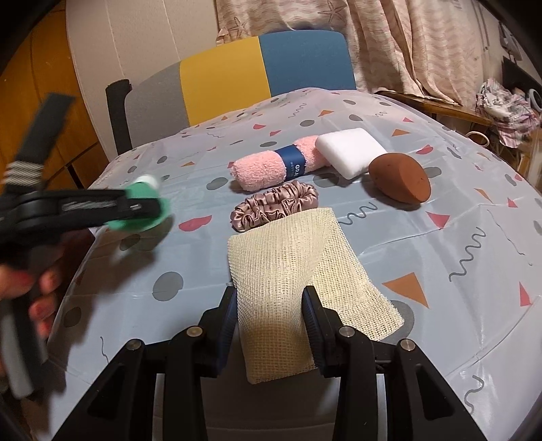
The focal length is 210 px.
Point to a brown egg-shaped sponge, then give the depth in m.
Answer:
(399, 177), 0.157 m

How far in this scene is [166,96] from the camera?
719 mm

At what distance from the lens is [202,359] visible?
62 millimetres

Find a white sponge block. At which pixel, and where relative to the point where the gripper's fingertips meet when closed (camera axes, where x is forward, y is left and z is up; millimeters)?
[352,150], offset (70, -89, 129)

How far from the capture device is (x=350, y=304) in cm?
10.4

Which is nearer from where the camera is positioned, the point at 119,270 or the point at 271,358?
the point at 271,358

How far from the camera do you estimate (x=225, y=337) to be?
7.5 centimetres

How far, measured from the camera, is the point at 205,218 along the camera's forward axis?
0.701ft

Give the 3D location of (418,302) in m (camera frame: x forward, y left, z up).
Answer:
(0.106, -0.098, -0.043)

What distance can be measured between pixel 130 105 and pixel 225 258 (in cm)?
113.4

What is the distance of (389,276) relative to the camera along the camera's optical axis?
0.126m

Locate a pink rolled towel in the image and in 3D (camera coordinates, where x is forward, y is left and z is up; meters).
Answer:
(271,166), at (0.215, -0.002, 0.075)

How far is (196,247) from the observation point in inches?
7.26

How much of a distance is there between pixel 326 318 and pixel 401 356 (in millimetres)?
36

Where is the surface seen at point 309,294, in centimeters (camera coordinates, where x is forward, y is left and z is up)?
(9.4, -1.9, -2.7)

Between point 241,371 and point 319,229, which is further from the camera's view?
point 319,229

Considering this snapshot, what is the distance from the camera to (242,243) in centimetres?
14.3

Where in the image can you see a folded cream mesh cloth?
(288,271)

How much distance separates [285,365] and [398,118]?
18.79 inches

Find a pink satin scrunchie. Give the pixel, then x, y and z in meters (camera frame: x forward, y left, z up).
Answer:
(274, 203), at (0.192, -0.005, 0.031)

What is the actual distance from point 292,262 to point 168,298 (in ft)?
0.341

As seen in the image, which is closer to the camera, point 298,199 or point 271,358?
point 271,358
